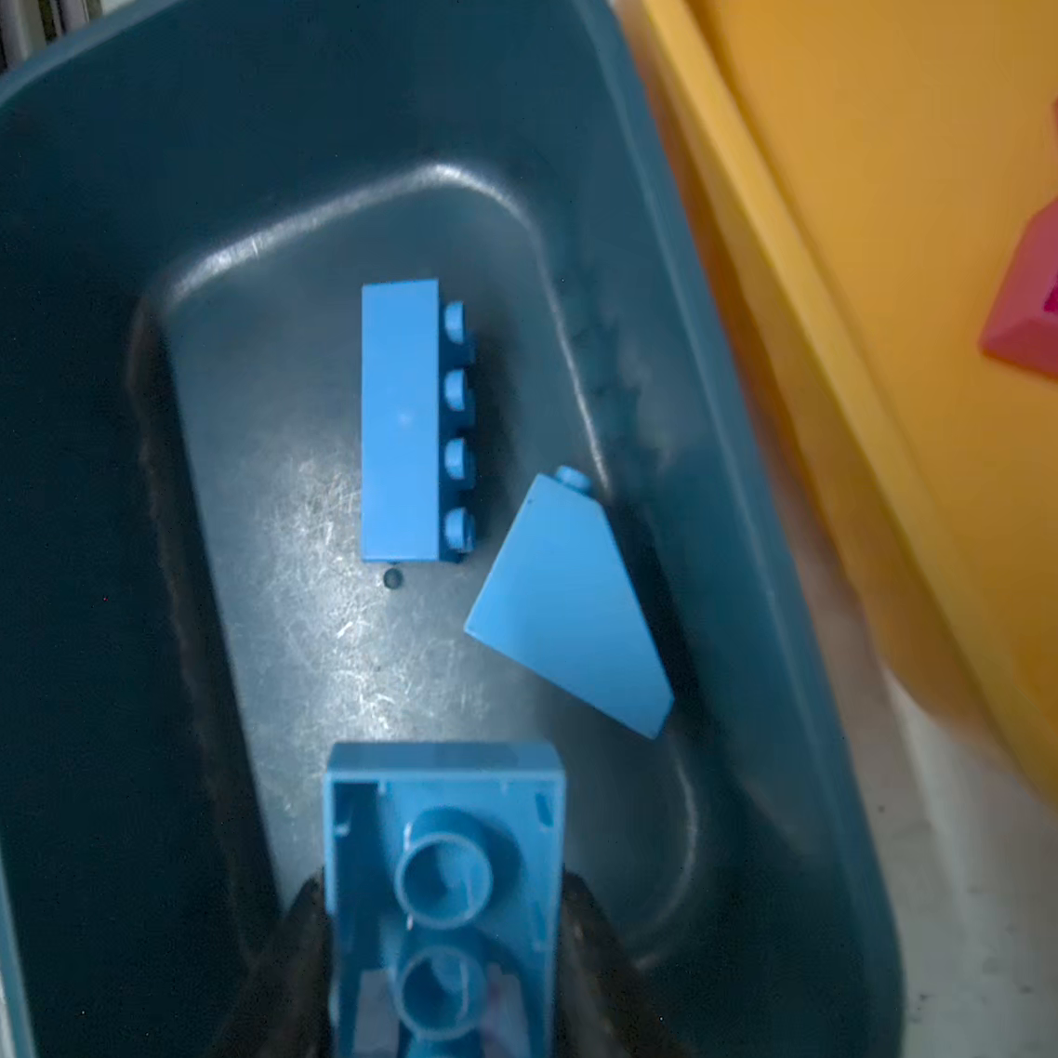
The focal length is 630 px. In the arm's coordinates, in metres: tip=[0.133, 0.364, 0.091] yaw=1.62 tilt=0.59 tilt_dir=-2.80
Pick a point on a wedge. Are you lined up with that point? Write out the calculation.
Wedge: pixel (569, 619)
Going straight down, the gripper lands at: (444, 908)
Error right in the image ≈ 0.020 m
Error up in the image ≈ 0.041 m
Image right, in the arm's axes = (cos(yaw), sin(yaw)) = (cos(1.62), sin(1.62)) = (-0.049, 0.999)
Image up, in the arm's axes = (-sin(yaw), cos(yaw)) = (-0.999, -0.049)
Move = error right × image right + error up × image up = 0.020 × (-0.049, 0.999) + 0.041 × (-0.999, -0.049) = (-0.042, 0.018) m
Target = tip + move = (0.133, 0.364) + (-0.042, 0.018) = (0.091, 0.382) m
Distance to move = √((-0.042)² + 0.018²) = 0.046 m
Lined up (within 0.02 m)? 0.046 ≥ 0.02, so no
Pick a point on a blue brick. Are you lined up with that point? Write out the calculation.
Blue brick: pixel (443, 801)
Going straight down, the gripper lands at: (444, 908)
Error right in the image ≈ 0.003 m
Error up in the image ≈ 0.019 m
Image right, in the arm's axes = (cos(yaw), sin(yaw)) = (cos(1.62), sin(1.62)) = (-0.049, 0.999)
Image up, in the arm's axes = (-sin(yaw), cos(yaw)) = (-0.999, -0.049)
Move = error right × image right + error up × image up = 0.003 × (-0.049, 0.999) + 0.019 × (-0.999, -0.049) = (-0.019, 0.002) m
Target = tip + move = (0.133, 0.364) + (-0.019, 0.002) = (0.114, 0.366) m
Distance to move = √((-0.019)² + 0.002²) = 0.019 m
Lined up (within 0.02 m)? 0.019 < 0.02, so yes
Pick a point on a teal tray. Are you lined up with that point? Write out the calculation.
Teal tray: pixel (18, 579)
Going straight down, the gripper lands at: (444, 908)
Error right in the image ≈ -0.108 m
Error up in the image ≈ 0.049 m
Image right, in the arm's axes = (cos(yaw), sin(yaw)) = (cos(1.62), sin(1.62)) = (-0.049, 0.999)
Image up, in the arm's axes = (-sin(yaw), cos(yaw)) = (-0.999, -0.049)
Move = error right × image right + error up × image up = -0.108 × (-0.049, 0.999) + 0.049 × (-0.999, -0.049) = (-0.044, -0.110) m
Target = tip + move = (0.133, 0.364) + (-0.044, -0.110) = (0.089, 0.254) m
Distance to move = √((-0.044)² + (-0.110)²) = 0.118 m
Lined up (within 0.02 m)? 0.118 ≥ 0.02, so no
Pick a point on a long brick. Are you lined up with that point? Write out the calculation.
Long brick: pixel (403, 415)
Going straight down, the gripper lands at: (444, 908)
Error right in the image ≈ -0.019 m
Error up in the image ≈ 0.086 m
Image right, in the arm's axes = (cos(yaw), sin(yaw)) = (cos(1.62), sin(1.62)) = (-0.049, 0.999)
Image up, in the arm's axes = (-sin(yaw), cos(yaw)) = (-0.999, -0.049)
Move = error right × image right + error up × image up = -0.019 × (-0.049, 0.999) + 0.086 × (-0.999, -0.049) = (-0.085, -0.023) m
Target = tip + move = (0.133, 0.364) + (-0.085, -0.023) = (0.048, 0.341) m
Distance to move = √((-0.085)² + (-0.023)²) = 0.088 m
Lined up (within 0.02 m)? 0.088 ≥ 0.02, so no
